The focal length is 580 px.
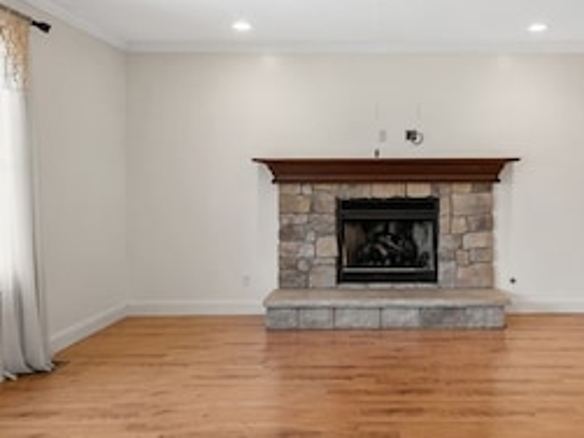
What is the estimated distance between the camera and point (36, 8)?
4256mm

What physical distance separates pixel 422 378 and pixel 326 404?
0.70 meters

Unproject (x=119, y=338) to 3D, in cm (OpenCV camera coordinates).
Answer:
(-130, 94, 497)

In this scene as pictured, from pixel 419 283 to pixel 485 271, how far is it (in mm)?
627

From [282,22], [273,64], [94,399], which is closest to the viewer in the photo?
[94,399]

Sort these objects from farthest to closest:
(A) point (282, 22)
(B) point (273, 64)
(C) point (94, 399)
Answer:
(B) point (273, 64) > (A) point (282, 22) > (C) point (94, 399)

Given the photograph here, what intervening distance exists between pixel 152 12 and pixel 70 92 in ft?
2.93

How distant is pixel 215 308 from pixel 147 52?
2471 mm

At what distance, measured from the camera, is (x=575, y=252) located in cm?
506

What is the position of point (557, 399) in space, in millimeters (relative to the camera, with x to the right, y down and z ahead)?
(1543, 1032, 3149)

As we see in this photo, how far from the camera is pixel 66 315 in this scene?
4778 millimetres

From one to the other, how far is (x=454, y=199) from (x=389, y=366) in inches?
79.1

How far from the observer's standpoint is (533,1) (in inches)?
148

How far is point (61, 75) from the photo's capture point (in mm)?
4602

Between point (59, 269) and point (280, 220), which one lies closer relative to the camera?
point (59, 269)

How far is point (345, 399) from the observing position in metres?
3.37

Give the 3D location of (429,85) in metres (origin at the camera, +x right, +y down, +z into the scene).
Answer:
(1.33, -1.27, 5.21)

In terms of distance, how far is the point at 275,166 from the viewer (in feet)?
17.6

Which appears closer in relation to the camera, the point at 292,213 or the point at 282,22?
the point at 282,22

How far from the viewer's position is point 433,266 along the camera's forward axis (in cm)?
538

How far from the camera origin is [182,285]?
5.71 metres

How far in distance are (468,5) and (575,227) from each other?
2.42 m

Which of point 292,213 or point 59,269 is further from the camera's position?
point 292,213
